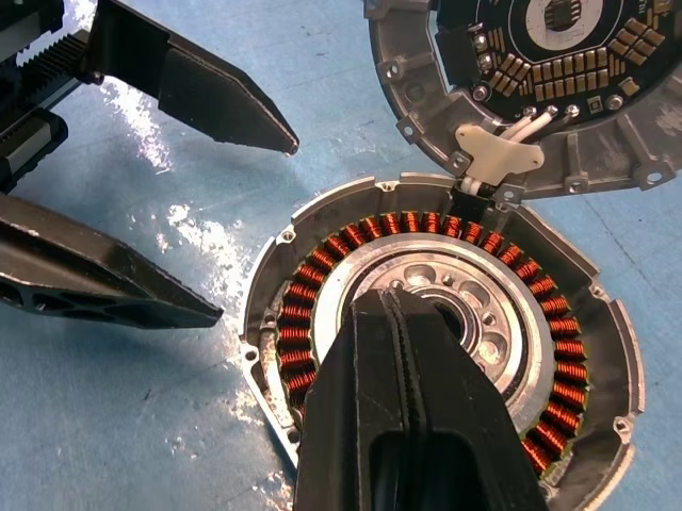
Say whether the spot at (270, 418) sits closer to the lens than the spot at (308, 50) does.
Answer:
yes
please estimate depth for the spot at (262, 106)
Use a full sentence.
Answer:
The estimated depth of the spot at (262, 106) from the camera is 14.3 cm.
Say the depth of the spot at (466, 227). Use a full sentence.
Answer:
Looking through the camera, the spot at (466, 227) is about 12.9 cm away.
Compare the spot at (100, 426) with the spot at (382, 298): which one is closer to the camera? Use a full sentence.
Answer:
Between the spot at (100, 426) and the spot at (382, 298), the lens is nearest to the spot at (382, 298).
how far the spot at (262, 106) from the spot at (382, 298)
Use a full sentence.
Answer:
The spot at (262, 106) and the spot at (382, 298) are 8.5 cm apart.
